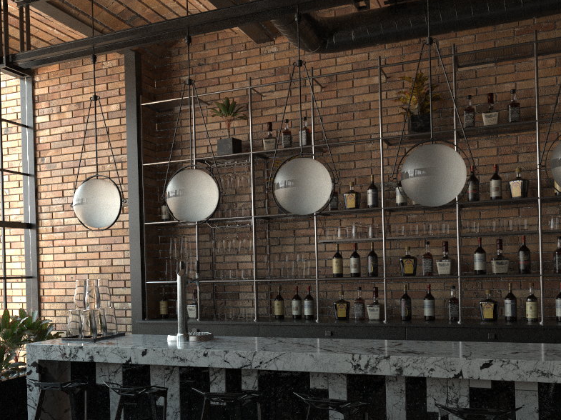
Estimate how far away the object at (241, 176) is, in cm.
594.5
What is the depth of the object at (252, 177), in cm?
590.0
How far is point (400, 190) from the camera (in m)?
5.223
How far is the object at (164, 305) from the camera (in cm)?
624.2
